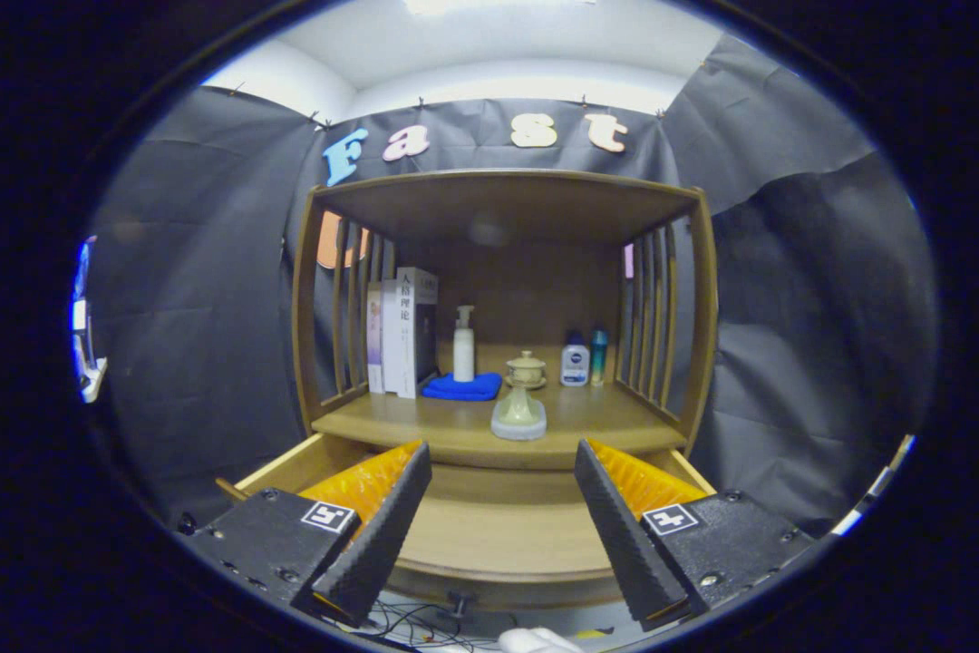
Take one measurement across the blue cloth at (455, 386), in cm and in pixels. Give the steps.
True span ≈ 14.8 cm
Edge pixels: (424, 386), (499, 386)
Span in pixels = 499 - 424 = 75 px
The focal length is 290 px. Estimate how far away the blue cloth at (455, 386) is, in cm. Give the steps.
Distance = focal length * true span / span in pixels = 290 * 14.8 / 75 = 57.2 cm
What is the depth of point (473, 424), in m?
0.417
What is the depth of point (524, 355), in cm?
63.1
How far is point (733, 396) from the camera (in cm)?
71.8
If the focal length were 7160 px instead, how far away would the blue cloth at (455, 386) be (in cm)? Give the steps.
Distance = focal length * true span / span in pixels = 7160 * 14.8 / 75 = 1412.9 cm
